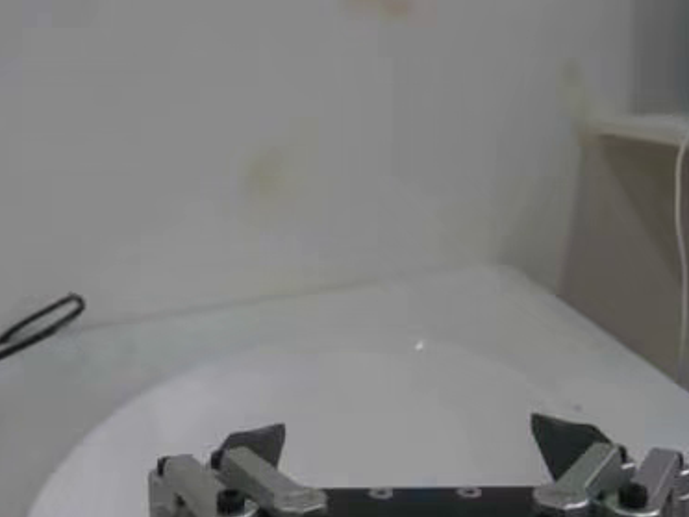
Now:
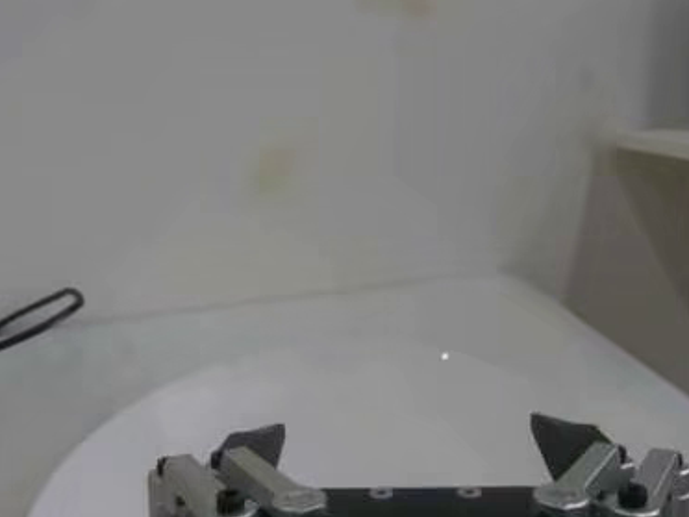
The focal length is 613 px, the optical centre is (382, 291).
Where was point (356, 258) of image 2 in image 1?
[350, 254]
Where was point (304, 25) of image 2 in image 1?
[288, 28]
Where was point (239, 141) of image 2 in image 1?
[230, 145]
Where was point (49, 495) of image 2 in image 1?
[49, 490]
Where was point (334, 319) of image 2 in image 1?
[329, 315]
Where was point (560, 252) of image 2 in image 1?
[552, 240]
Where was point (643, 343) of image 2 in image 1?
[641, 327]
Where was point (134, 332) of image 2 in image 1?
[137, 334]
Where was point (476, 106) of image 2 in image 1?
[462, 100]
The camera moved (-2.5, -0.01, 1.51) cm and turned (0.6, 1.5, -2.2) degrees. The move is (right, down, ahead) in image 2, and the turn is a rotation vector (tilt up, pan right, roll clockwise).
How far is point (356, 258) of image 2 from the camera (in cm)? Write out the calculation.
Match in image 1: (350, 254)
Lens distortion: small
With the camera's turn undone = (350, 254) rotated by (-0.6, -1.5, 2.2) degrees = (335, 259)
Parallax in x = 335 - 356 = -21 px
Pixels from centre = 335 - 382 = -47 px
Depth = (focal length · move right - pixels from centre · move ahead) / parallax = (613 · (-2.5) - (-47) · 1.51) / (-21) = (-1532.5 - (-70.97)) / (-21) = -1461.53 / (-21) = 69.6 cm
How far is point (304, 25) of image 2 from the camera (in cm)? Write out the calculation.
Match in image 1: (288, 28)
Lens distortion: small
With the camera's turn undone = (288, 28) rotated by (-0.6, -1.5, 2.2) degrees = (282, 31)
Parallax in x = 282 - 304 = -22 px
Pixels from centre = 282 - 382 = -100 px
Depth = (focal length · move right - pixels from centre · move ahead) / parallax = (613 · (-2.5) - (-100) · 1.51) / (-22) = (-1532.5 - (-151)) / (-22) = -1381.5 / (-22) = 62.8 cm
